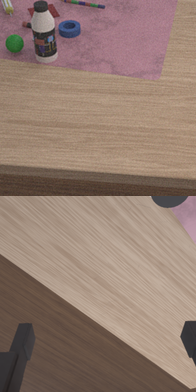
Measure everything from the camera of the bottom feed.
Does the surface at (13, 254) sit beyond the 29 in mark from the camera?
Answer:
No.
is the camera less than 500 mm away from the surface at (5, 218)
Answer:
Yes.
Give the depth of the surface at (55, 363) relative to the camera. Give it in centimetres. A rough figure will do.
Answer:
Maybe 244 cm.
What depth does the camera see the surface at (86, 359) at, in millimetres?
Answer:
It's 2248 mm away.
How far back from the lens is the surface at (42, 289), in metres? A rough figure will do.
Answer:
1.67 m from the camera.
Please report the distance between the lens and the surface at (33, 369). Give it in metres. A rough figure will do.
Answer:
Roughly 2.68 m.
